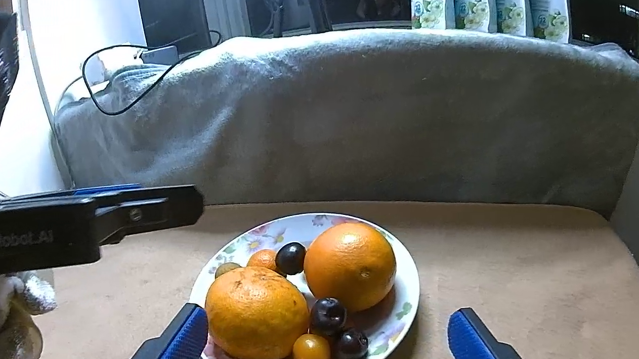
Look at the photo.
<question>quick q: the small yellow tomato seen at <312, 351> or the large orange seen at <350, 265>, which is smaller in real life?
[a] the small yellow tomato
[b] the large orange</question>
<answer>a</answer>
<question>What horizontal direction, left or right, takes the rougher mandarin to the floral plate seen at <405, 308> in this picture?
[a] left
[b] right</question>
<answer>b</answer>
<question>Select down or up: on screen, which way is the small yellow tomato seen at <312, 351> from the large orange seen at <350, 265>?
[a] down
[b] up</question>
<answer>a</answer>
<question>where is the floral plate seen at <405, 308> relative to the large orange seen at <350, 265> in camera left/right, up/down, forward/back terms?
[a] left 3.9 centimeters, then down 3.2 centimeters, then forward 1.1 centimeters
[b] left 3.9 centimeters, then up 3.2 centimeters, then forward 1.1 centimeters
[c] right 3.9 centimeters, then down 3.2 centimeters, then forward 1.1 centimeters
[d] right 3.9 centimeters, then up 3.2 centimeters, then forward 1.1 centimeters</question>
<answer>c</answer>
